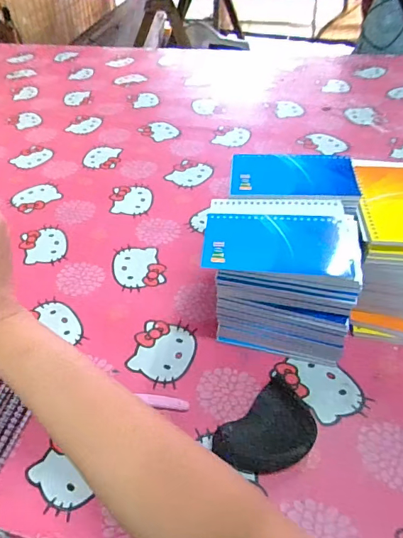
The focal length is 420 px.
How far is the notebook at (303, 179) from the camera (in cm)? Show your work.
Edges: (230, 174), (356, 178)
True size ≈ 14.0 cm
Size in pixels = √((356 − 230)² + (178 − 174)²) = 126 px
Depth = focal length × true size / size in pixels = 420 × 14.0 / 126 = 46.7 cm
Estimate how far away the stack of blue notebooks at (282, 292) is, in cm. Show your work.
Edges: (301, 198), (301, 360)
True size ≈ 17.9 cm
Size in pixels = 360 − 198 = 162 px
Depth = focal length × true size / size in pixels = 420 × 17.9 / 162 = 46.4 cm
